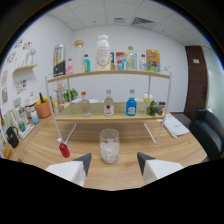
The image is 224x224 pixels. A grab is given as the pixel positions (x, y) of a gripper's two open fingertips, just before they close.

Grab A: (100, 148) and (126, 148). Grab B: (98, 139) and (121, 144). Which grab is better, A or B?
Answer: B

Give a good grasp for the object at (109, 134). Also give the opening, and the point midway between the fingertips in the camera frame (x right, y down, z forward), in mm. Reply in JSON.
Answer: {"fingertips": [[97, 142], [121, 141]], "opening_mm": 82, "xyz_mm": [-8, 97, 280]}

